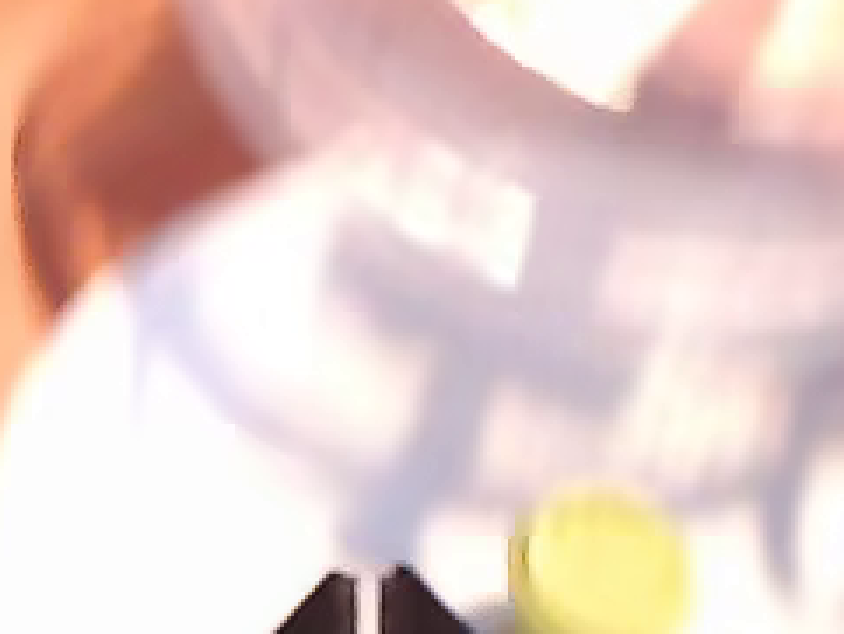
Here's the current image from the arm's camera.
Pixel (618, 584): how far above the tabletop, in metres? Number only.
0.040
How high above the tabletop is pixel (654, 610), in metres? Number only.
0.040
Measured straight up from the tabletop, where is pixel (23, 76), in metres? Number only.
0.000
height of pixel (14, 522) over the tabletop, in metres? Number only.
0.018
